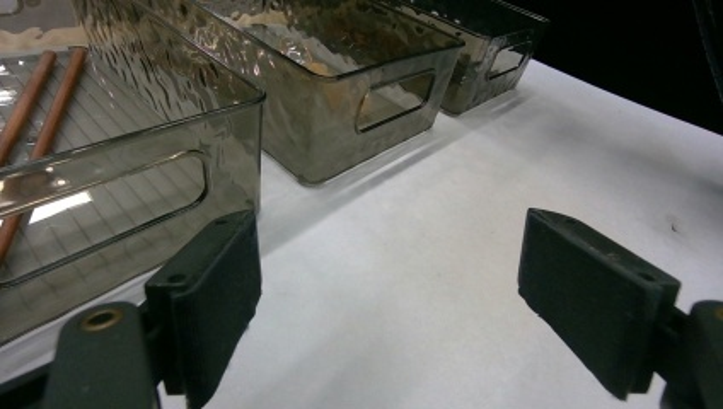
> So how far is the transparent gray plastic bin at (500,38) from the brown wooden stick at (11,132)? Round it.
0.36 m.
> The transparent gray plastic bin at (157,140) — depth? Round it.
0.14 m.
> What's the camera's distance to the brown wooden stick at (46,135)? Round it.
0.22 m.
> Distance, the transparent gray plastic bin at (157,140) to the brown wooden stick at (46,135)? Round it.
0.14 m.
